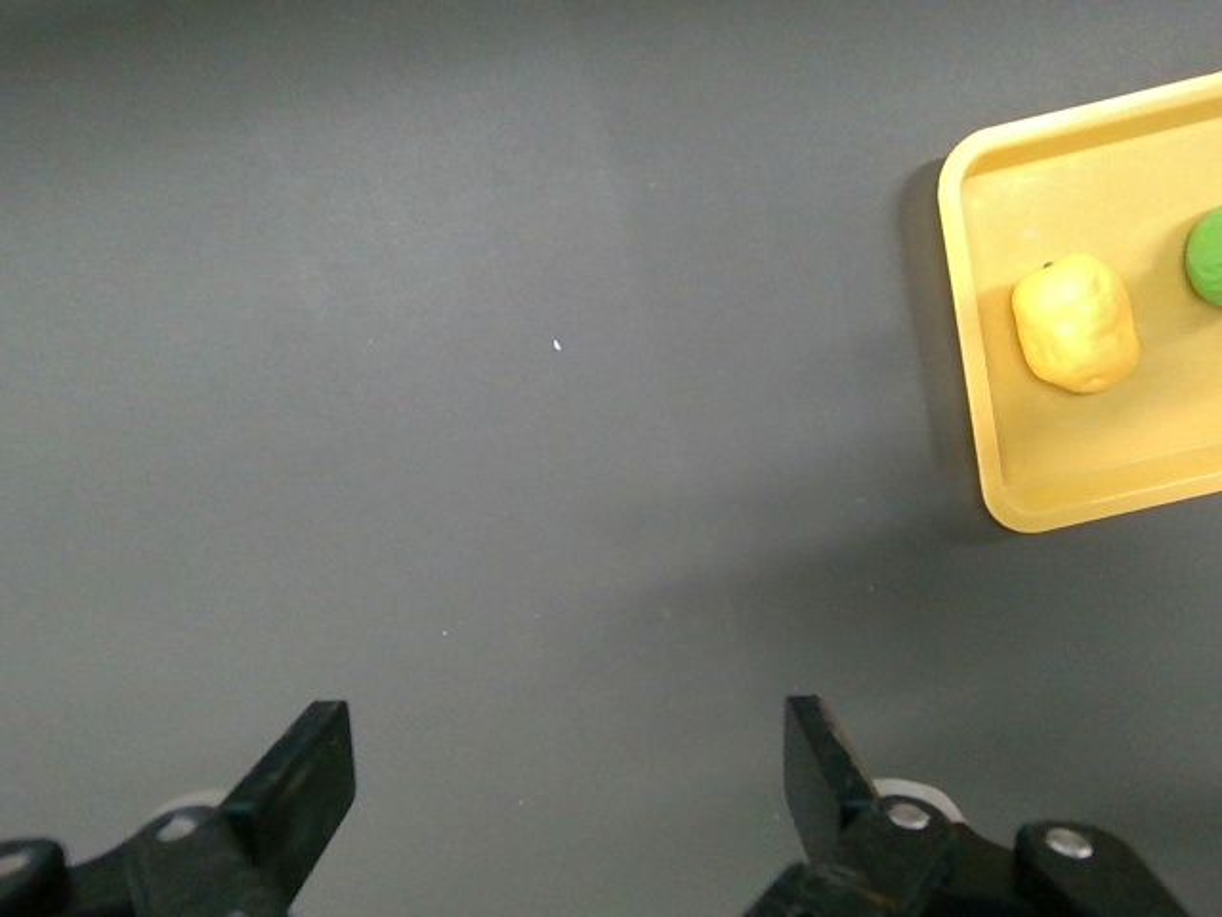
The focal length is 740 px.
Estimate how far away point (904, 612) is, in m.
0.54
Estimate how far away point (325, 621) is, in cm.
53.3
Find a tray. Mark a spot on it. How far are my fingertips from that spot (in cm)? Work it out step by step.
Where the fingertips would meet: at (570, 746), depth ≈ 16.4 cm
Tray: at (1110, 180), depth ≈ 48.5 cm
Forward = object depth − fingertip depth = 48.5 − 16.4 = 32.1 cm
Right of the fingertips ≈ 33.7 cm
Down from the fingertips ≈ -25.1 cm
Straight-line distance = √(forward² + right² + down²) = √(32.1² + 33.7² + (-25.1)²) = 52.9 cm
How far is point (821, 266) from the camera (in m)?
0.49
